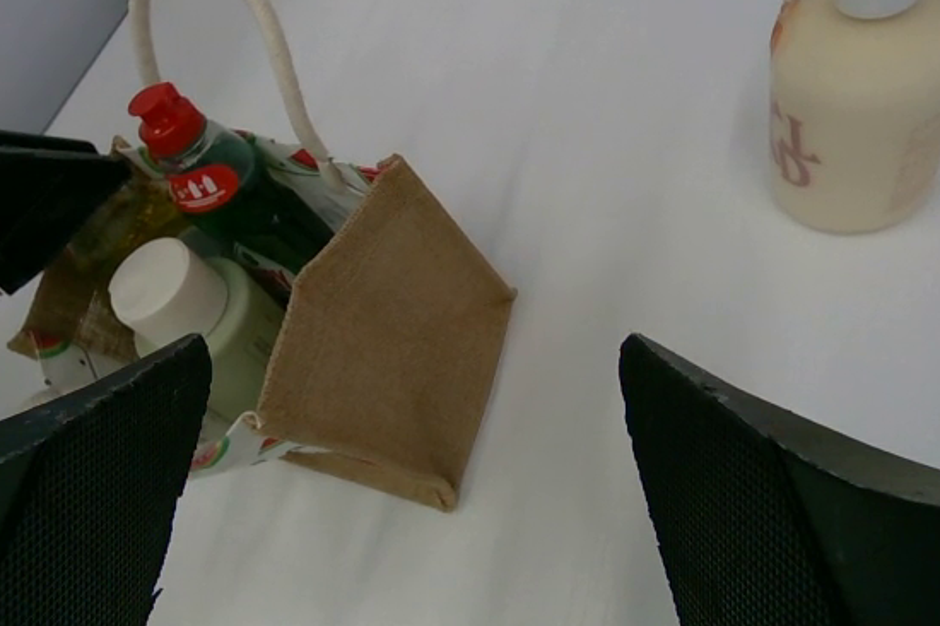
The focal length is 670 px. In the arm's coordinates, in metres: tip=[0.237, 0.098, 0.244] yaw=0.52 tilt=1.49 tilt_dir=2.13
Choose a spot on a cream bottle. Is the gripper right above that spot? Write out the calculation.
Cream bottle: at (875, 48)
Going straight down, the gripper lands at: (604, 544)
Offset right in the image ≈ 0.156 m
Offset up in the image ≈ 0.150 m
Image right, in the arm's axes = (cos(yaw), sin(yaw)) = (cos(0.52), sin(0.52)) = (0.868, 0.497)
Image up, in the arm's axes = (-sin(yaw), cos(yaw)) = (-0.497, 0.868)
Move = offset right × image right + offset up × image up = 0.156 × (0.868, 0.497) + 0.150 × (-0.497, 0.868) = (0.061, 0.208) m
Goal = tip + move = (0.237, 0.098) + (0.061, 0.208) = (0.298, 0.306) m
Distance to move = √(0.061² + 0.208²) = 0.217 m
Lined up (within 0.02 m)? 0.217 ≥ 0.02, so no
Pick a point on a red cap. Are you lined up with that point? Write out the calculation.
Red cap: at (173, 122)
Going straight down, the gripper lands at: (604, 544)
Offset right in the image ≈ -0.142 m
Offset up in the image ≈ 0.161 m
Image right, in the arm's axes = (cos(yaw), sin(yaw)) = (cos(0.52), sin(0.52)) = (0.868, 0.497)
Image up, in the arm's axes = (-sin(yaw), cos(yaw)) = (-0.497, 0.868)
Move = offset right × image right + offset up × image up = -0.142 × (0.868, 0.497) + 0.161 × (-0.497, 0.868) = (-0.203, 0.069) m
Goal = tip + move = (0.237, 0.098) + (-0.203, 0.069) = (0.034, 0.167) m
Distance to move = √((-0.203)² + 0.069²) = 0.214 m
Lined up (within 0.02 m)? 0.214 ≥ 0.02, so no
